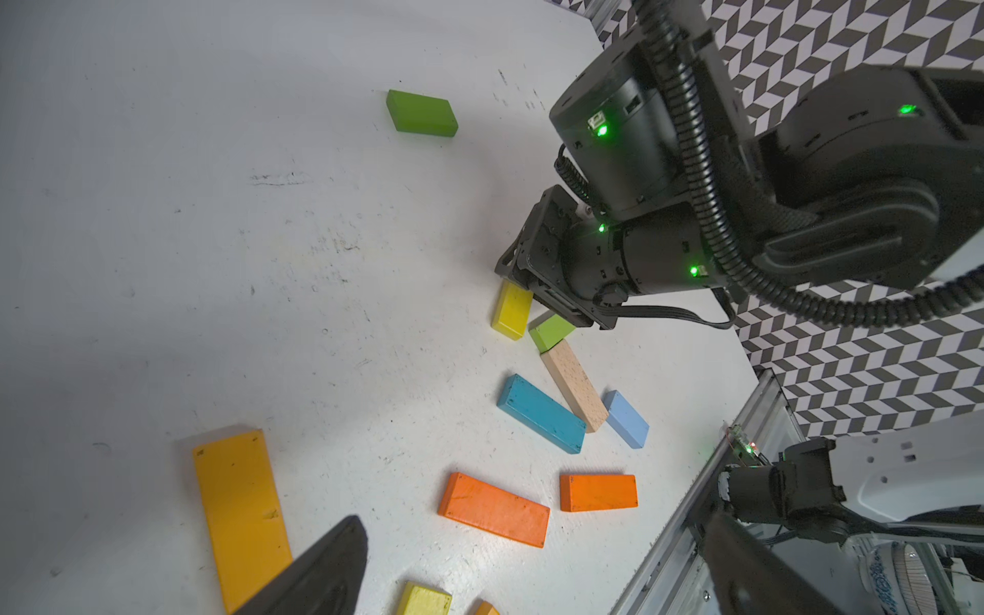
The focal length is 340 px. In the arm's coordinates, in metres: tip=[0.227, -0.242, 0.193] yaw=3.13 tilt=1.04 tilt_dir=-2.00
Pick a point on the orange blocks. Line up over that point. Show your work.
Orange blocks: pixel (492, 509)
Spot straight below the gripper: (369, 508)
Error right in the image ~ 0.086 m
Error up in the image ~ -0.001 m
Image right, in the arm's axes = (cos(yaw), sin(yaw)) = (cos(3.13), sin(3.13)) = (-1.000, 0.012)
Image up, in the arm's axes = (-sin(yaw), cos(yaw)) = (-0.012, -1.000)
Move = error right * image right + error up * image up = 0.086 * (-1.000, 0.012) + (-0.001) * (-0.012, -1.000) = (-0.086, 0.002) m
Goal = tip + move = (0.227, -0.242) + (-0.086, 0.002) = (0.141, -0.240) m
Distance to move = sqrt((-0.086)**2 + 0.002**2) = 0.086 m
Lined up already (within 0.02 m)? 0.086 >= 0.02, so no
